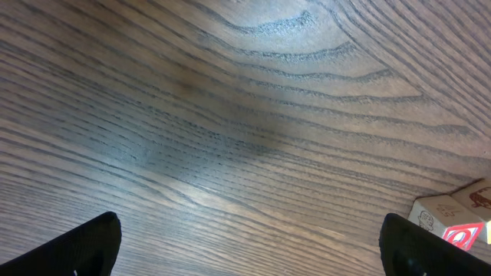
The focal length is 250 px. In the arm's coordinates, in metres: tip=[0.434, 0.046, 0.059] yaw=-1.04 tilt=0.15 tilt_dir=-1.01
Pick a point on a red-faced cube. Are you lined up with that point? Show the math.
Red-faced cube: pixel (439, 214)
Where the gripper would land: (229, 146)
Gap right in the image ≈ 0.154 m
Gap up in the image ≈ -0.056 m
Image right, in the arm's axes = (cos(yaw), sin(yaw)) = (cos(-1.04), sin(-1.04)) = (0.506, -0.862)
Image up, in the arm's axes = (-sin(yaw), cos(yaw)) = (0.862, 0.506)
Move = gap right · image right + gap up · image up = 0.154 · (0.506, -0.862) + (-0.056) · (0.862, 0.506) = (0.030, -0.161) m
Goal = tip + move = (0.434, 0.046) + (0.030, -0.161) = (0.464, -0.115) m
Length of the move = √(0.030² + (-0.161)²) = 0.164 m
Lined up (within 0.02 m)? 0.164 ≥ 0.02, so no
